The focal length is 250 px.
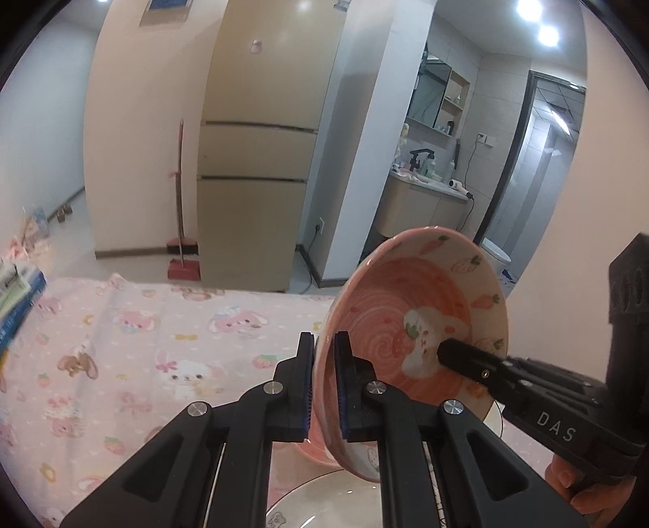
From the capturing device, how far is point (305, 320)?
399 mm

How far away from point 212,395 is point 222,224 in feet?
3.258

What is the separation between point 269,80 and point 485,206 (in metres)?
1.771

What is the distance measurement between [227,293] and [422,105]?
6.326ft

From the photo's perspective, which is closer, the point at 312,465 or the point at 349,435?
the point at 349,435

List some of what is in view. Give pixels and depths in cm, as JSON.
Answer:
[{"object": "fridge", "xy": [259, 162], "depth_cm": 99.1}, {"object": "pink bowl", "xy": [409, 308], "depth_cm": 14.7}]

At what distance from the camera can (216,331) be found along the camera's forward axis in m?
0.335

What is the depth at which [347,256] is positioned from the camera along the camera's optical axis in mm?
1611

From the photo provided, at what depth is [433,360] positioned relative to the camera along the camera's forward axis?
0.141 metres

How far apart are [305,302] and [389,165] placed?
114.7 cm

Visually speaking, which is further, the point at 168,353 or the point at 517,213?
the point at 517,213

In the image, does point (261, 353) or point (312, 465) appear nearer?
point (312, 465)

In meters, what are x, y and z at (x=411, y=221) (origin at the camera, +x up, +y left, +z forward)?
(0.358, -0.592, 1.594)

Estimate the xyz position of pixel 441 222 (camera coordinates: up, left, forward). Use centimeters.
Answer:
(38.8, -87.9, 170.2)

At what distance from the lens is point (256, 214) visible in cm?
113.1

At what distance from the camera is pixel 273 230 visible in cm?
121.8

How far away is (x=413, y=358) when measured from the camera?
144 millimetres

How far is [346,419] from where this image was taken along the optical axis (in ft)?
0.221
